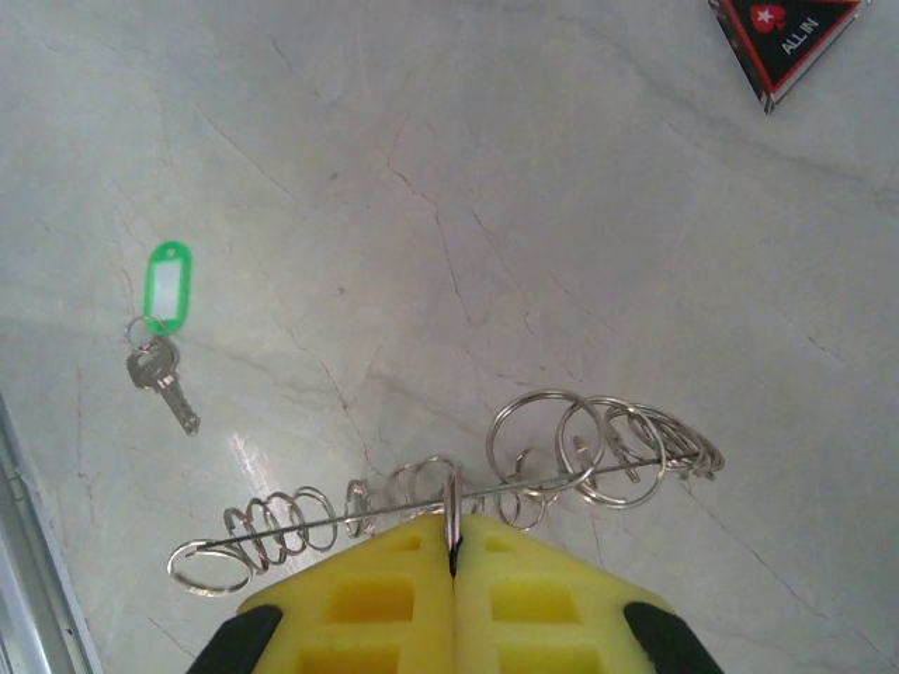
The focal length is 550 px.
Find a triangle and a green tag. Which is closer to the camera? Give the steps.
Triangle: pixel (778, 38), depth ≈ 24.6 cm
Green tag: pixel (166, 291), depth ≈ 27.4 cm
Depths: 24.6 < 27.4
Closer: triangle
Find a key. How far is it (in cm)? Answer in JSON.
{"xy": [151, 364], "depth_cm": 26.6}
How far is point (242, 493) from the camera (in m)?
0.246
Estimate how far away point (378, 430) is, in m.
0.243
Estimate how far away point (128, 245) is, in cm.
28.4
